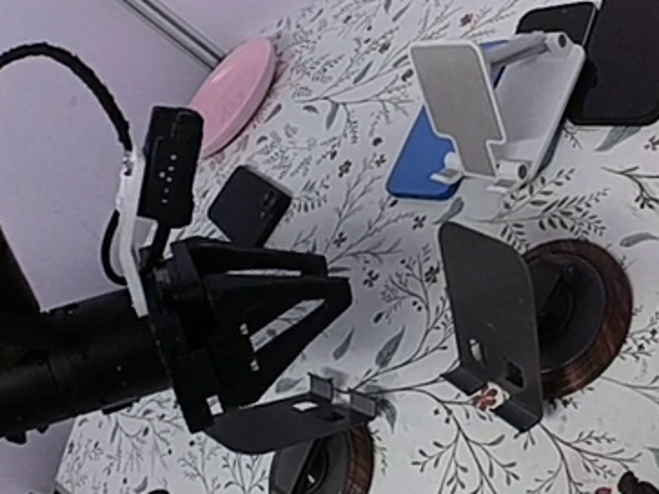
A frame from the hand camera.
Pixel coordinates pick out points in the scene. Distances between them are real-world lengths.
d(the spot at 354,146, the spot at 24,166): 51 centimeters
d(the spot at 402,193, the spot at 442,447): 20 centimeters
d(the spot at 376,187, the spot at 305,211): 9 centimeters
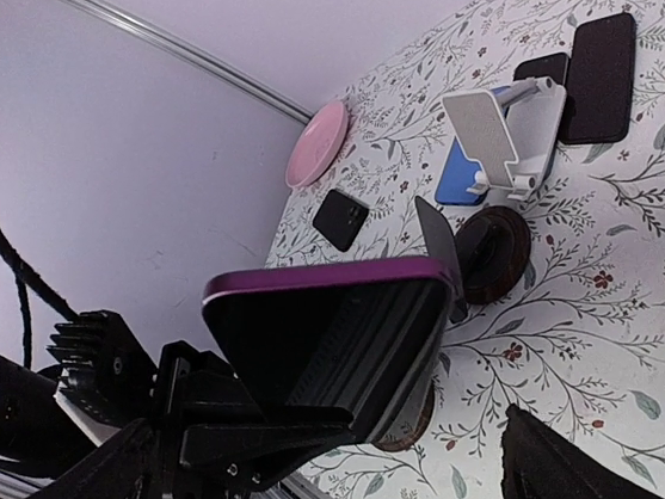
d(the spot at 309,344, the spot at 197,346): 75 centimeters
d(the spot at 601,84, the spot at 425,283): 32 centimeters
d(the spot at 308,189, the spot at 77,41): 63 centimeters
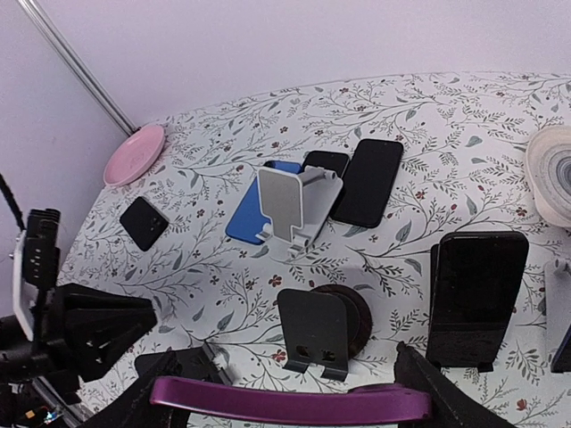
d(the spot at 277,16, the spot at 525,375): 65 centimeters
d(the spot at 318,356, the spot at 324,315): 6 centimeters
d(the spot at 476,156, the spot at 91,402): 70 centimeters
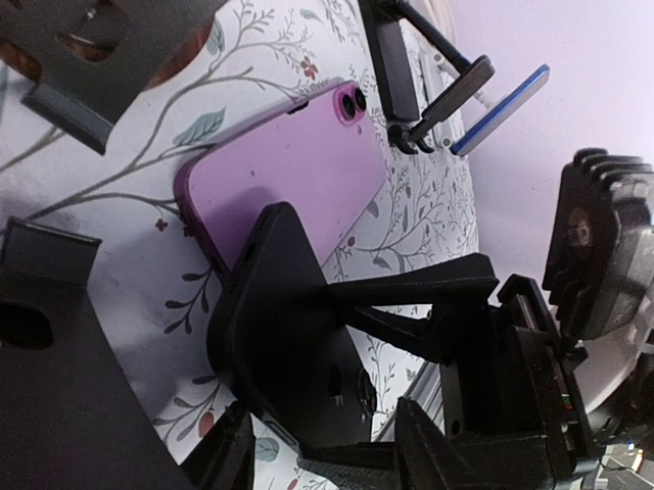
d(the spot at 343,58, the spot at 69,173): 18 centimeters
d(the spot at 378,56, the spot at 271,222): 19 centimeters
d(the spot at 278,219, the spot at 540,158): 57 centimeters
